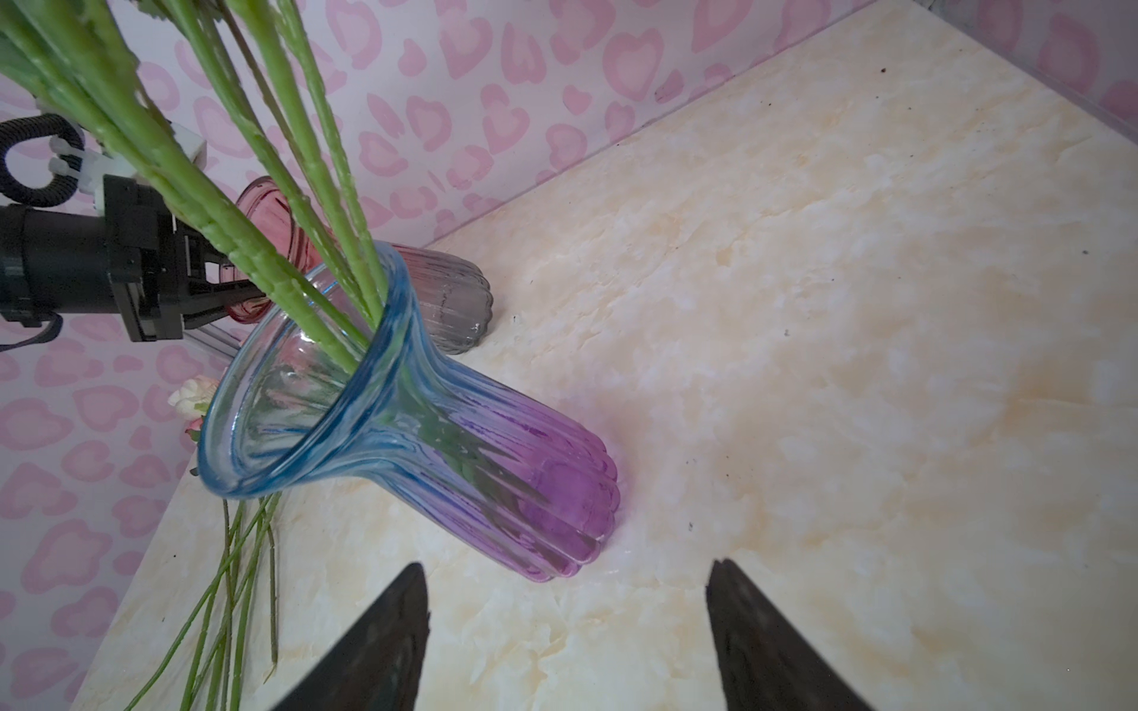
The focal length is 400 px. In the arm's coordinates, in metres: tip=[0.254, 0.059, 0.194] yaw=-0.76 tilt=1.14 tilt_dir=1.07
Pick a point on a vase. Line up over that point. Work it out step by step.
Vase: at (483, 460)
Going straight down, the gripper lands at: (716, 622)
Error right in the picture ≈ -0.069 m
Error up in the picture ≈ 0.058 m
Picture right, in the arm's axes = (cos(yaw), sin(yaw)) = (cos(-0.76), sin(-0.76)) = (0.725, -0.689)
Picture up, in the arm's axes = (-sin(yaw), cos(yaw)) = (0.689, 0.725)
Move = error right · picture right + error up · picture up = -0.069 · (0.725, -0.689) + 0.058 · (0.689, 0.725) = (-0.010, 0.090) m
Target = tip + move = (0.254, 0.059) + (-0.010, 0.090) = (0.244, 0.149) m
Distance to move = √((-0.010)² + 0.090²) = 0.091 m
Lined up to begin with (within 0.02 m)? 0.091 ≥ 0.02, so no
